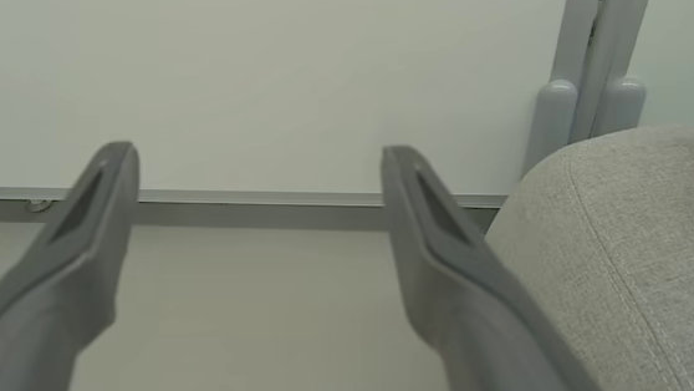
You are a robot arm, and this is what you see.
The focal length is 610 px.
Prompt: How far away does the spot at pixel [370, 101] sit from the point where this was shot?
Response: 72.0 centimetres.

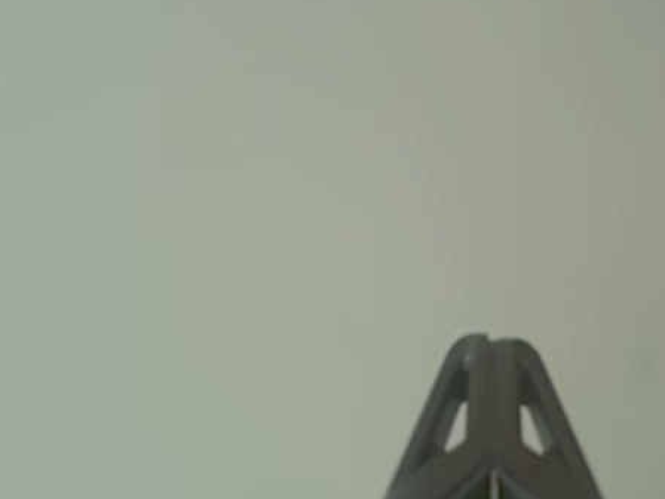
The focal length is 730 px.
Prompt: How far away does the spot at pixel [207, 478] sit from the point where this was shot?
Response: 86.0 centimetres.

